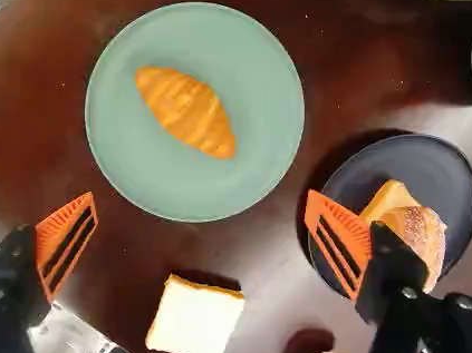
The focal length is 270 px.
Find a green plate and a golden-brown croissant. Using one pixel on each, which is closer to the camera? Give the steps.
Green plate: pixel (262, 157), depth ≈ 34.1 cm
Golden-brown croissant: pixel (186, 111), depth ≈ 28.4 cm
Compare the depths: 28.4 < 34.1
Answer: golden-brown croissant
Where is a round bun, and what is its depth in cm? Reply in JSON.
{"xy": [421, 236], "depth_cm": 30.9}
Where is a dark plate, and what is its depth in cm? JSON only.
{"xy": [460, 185], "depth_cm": 37.2}
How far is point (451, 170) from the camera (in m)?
0.366
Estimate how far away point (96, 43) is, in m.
0.307
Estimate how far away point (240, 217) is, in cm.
36.5
